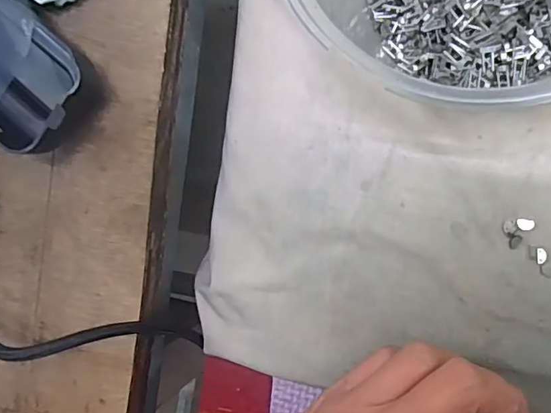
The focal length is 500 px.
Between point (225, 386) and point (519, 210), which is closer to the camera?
point (519, 210)

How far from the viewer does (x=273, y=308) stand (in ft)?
0.789

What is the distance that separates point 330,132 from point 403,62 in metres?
0.045

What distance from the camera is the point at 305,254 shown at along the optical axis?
0.233m

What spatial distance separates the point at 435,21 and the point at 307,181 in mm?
88

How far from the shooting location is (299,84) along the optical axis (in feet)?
0.777

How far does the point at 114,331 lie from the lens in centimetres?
22.7

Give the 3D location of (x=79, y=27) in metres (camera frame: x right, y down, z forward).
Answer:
(-0.088, -0.082, 0.241)

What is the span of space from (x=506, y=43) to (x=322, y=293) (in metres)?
0.132

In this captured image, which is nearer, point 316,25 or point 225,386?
point 316,25

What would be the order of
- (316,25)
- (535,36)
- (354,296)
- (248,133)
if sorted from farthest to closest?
(248,133) → (354,296) → (535,36) → (316,25)

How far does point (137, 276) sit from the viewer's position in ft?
0.760

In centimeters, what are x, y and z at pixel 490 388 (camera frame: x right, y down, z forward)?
(7.6, 6.5, 16.9)

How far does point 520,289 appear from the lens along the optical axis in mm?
200

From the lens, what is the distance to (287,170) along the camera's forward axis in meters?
0.236

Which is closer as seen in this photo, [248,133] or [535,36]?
[535,36]

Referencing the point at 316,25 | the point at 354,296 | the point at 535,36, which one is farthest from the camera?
the point at 354,296

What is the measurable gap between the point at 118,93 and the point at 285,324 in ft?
0.427

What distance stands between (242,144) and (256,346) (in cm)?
9.9

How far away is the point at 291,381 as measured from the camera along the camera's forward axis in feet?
0.782

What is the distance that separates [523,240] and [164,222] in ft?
0.529

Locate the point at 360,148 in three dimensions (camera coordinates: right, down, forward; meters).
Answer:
(0.039, -0.026, 0.223)

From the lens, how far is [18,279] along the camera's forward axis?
9.99 inches
